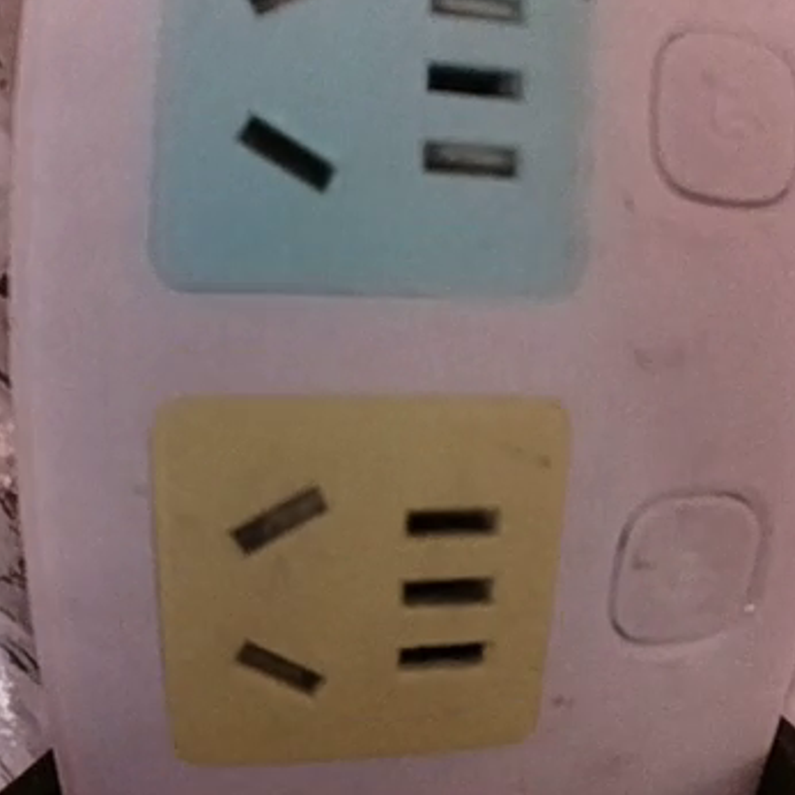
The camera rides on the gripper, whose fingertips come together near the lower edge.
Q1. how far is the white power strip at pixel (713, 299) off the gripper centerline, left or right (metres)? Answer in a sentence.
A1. For the fingers to line up with the white power strip at pixel (713, 299), the hand should shift 0.029 m to the right.

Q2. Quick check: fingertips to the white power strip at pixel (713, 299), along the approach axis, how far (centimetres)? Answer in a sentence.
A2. Moving straight along its axis, the tool tip reaches the level of the white power strip at pixel (713, 299) after 0.5 cm.

